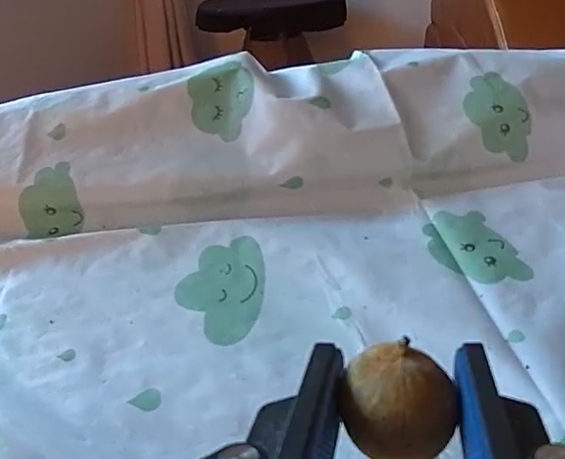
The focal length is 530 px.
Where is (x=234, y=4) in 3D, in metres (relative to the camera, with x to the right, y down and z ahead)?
(-0.219, -0.870, 1.919)

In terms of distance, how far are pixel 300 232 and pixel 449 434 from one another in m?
0.180

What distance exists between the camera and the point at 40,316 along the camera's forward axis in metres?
0.241

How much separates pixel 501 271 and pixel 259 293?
0.115 m

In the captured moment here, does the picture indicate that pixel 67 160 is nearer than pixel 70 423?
No

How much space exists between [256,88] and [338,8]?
67.93 inches

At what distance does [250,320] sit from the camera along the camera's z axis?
22.7 centimetres

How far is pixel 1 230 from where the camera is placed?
29.5cm

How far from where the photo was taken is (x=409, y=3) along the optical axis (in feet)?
7.142

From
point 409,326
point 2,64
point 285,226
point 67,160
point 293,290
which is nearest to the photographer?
point 409,326

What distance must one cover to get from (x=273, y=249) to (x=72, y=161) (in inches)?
5.59

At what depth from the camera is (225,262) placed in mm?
261

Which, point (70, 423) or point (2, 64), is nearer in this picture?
point (70, 423)

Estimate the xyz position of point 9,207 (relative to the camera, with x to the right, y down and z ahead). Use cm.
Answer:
(-17.3, -1.3, 29.6)

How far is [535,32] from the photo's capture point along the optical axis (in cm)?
101.0

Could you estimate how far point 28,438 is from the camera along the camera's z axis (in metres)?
0.181

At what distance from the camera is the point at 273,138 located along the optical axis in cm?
30.1

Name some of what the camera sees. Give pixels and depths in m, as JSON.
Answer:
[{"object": "small brown round fruit", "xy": [398, 416], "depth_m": 0.099}, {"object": "white cloth", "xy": [241, 259], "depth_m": 0.261}]
